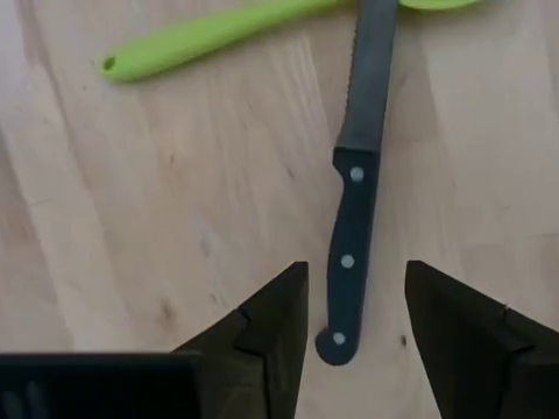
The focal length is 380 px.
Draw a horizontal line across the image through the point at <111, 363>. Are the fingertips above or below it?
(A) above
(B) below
A
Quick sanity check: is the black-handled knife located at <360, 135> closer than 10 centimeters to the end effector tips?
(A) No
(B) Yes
B
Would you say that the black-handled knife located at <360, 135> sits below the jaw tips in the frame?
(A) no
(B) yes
A
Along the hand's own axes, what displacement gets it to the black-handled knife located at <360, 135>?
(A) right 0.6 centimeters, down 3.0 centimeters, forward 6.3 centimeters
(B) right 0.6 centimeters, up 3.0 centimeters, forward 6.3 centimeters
B
